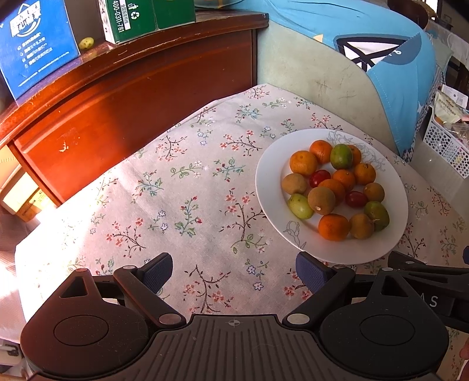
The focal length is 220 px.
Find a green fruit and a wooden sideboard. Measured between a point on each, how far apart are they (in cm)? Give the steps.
Green fruit: at (298, 205), depth: about 22.1 cm
Wooden sideboard: at (103, 106), depth: about 24.1 cm
Difference in the image plane: about 28.3 cm
Depth difference = 24.1 - 22.1 = 2.0 cm
Total distance = sqrt(difference in the image plane^2 + depth difference^2) = sqrt(28.3^2 + 2.0^2) = 28.4 cm
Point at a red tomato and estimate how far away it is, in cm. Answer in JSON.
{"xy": [321, 175], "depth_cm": 24.3}
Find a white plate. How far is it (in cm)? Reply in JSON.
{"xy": [302, 233], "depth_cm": 21.5}
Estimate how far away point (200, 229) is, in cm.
23.8
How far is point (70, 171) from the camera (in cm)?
26.0
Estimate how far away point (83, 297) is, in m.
0.062
